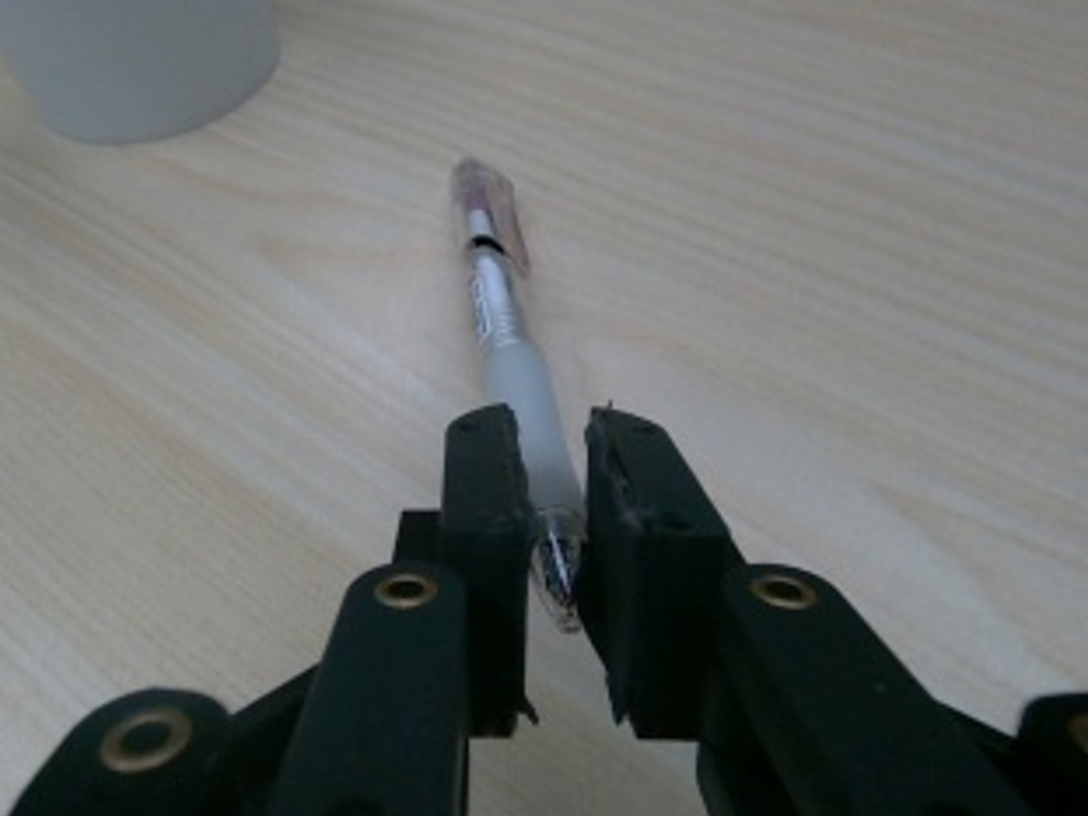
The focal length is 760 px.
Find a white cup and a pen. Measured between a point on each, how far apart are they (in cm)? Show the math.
White cup: at (134, 68), depth ≈ 21.2 cm
Pen: at (561, 534), depth ≈ 9.0 cm
Gap in the image plane ≈ 15.4 cm
Depth gap = 21.2 − 9.0 = 12.2 cm
Total distance = √(gap in the image plane² + depth gap²) = √(15.4² + 12.2²) = 19.6 cm
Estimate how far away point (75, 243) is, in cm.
20.6
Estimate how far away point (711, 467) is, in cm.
15.7
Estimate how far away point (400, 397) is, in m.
0.172
